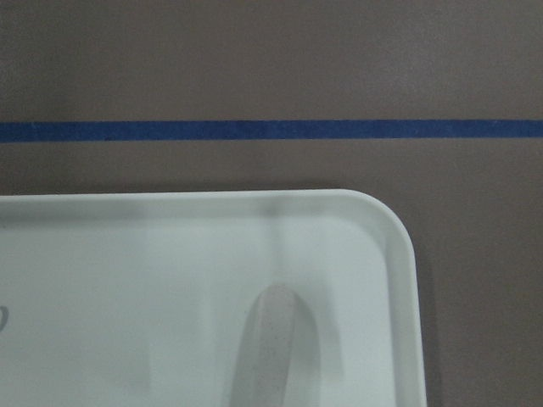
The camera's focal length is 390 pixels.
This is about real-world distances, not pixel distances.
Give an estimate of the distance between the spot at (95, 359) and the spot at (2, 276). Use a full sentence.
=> A straight line from the spot at (95, 359) to the spot at (2, 276) would be 2.2 in long.
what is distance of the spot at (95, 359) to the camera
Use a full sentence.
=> The spot at (95, 359) is at a depth of 6.9 in.
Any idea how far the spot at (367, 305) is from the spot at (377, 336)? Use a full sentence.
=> The estimated distance from the spot at (377, 336) to the spot at (367, 305) is 0.6 in.
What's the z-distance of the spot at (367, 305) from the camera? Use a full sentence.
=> From the look of it, the spot at (367, 305) is 7.4 in from the camera.
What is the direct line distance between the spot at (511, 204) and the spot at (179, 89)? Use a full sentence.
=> Between the spot at (511, 204) and the spot at (179, 89), the distance is 7.0 in.
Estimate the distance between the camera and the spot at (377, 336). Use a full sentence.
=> The camera sees the spot at (377, 336) at a depth of 7.3 in.
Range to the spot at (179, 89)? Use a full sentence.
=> The z-distance from the camera to the spot at (179, 89) is 7.8 in.
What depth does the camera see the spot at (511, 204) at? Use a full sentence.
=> From the look of it, the spot at (511, 204) is 7.9 in from the camera.
